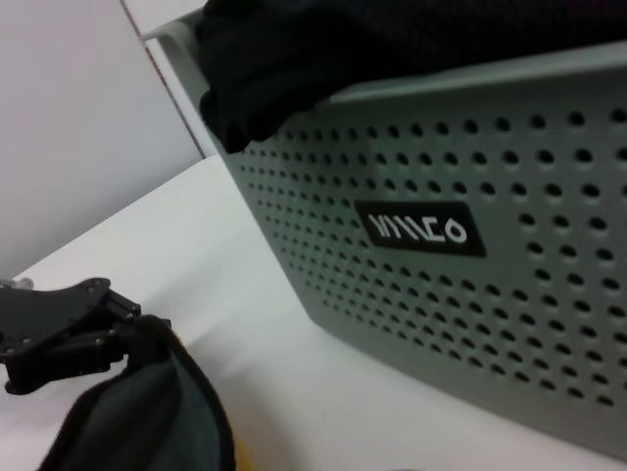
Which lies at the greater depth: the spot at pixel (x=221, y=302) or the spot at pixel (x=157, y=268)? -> the spot at pixel (x=157, y=268)
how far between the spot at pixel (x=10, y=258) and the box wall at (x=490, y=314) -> 73.8 cm
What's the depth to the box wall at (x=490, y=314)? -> 22.5 cm
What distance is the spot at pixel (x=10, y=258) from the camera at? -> 79.1 cm
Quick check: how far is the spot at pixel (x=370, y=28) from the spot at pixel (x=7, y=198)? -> 73.2 cm
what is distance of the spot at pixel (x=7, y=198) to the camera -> 77.5 cm
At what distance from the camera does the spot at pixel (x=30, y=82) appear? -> 76.3 cm
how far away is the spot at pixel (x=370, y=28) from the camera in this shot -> 17.5 cm
